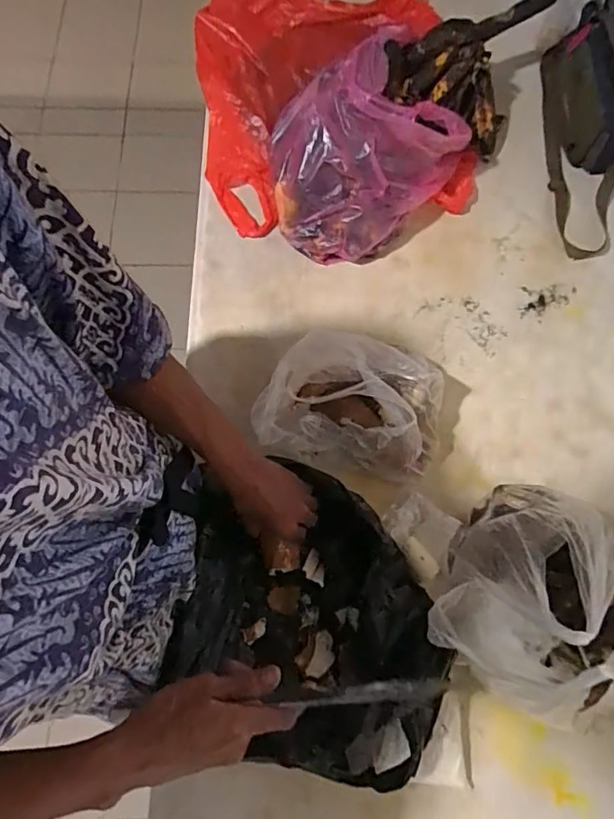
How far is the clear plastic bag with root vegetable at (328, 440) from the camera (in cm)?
68.8
